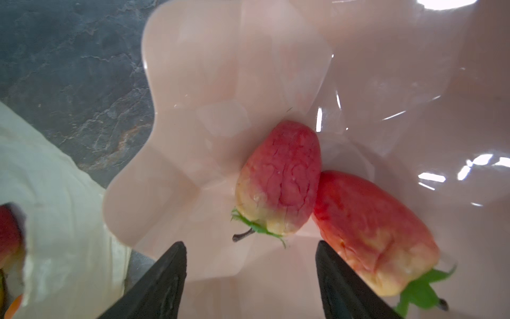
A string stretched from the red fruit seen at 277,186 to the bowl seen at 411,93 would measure 9.5cm.
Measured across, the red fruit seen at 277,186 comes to 5.0cm.
